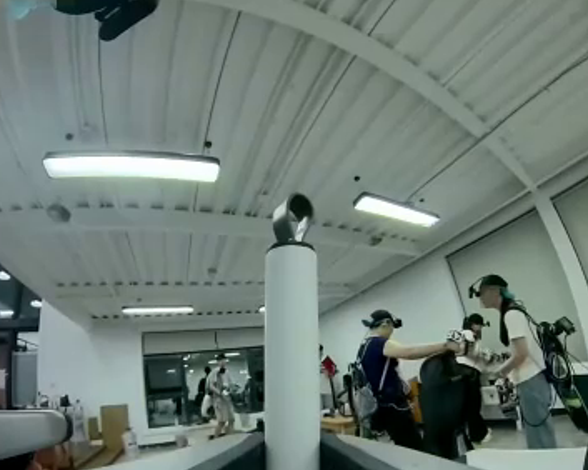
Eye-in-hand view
From where the picture was taken, the surface at <237, 119> is about 1.75 m away.
Between the surface at <237, 119> and the surface at <392, 204>, the distance is 1.50 m.
In camera coordinates, the surface at <363, 260> has a depth of 4.18 m.
The surface at <252, 272> sits 3.90 m from the camera.
